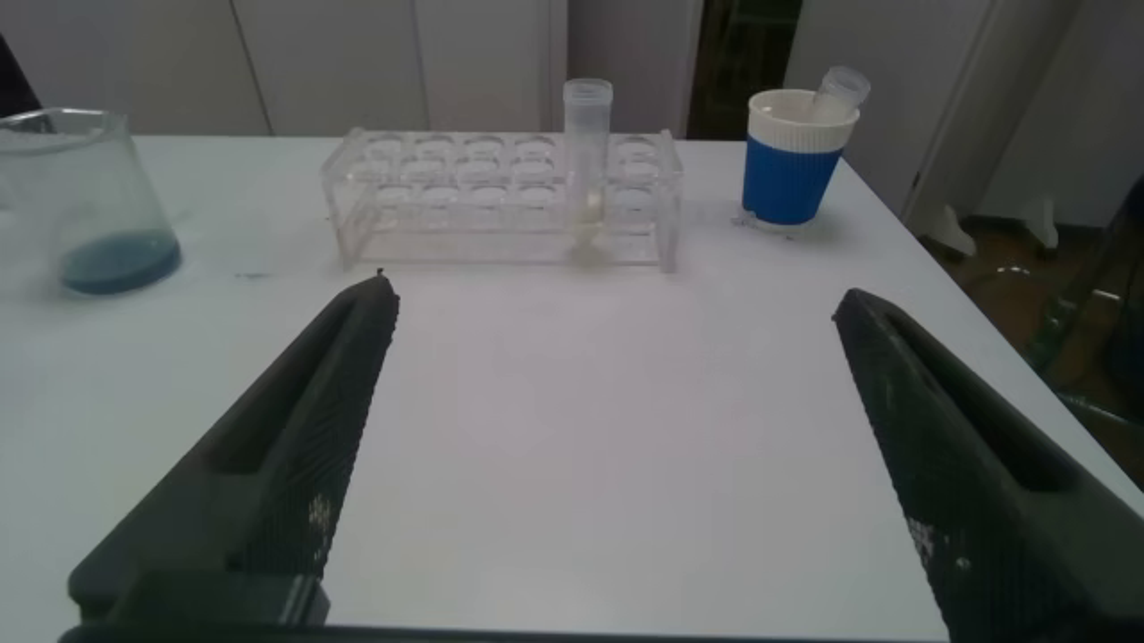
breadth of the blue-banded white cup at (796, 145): 0.06 m
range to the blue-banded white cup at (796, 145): 0.41 m
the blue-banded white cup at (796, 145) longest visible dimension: 0.10 m
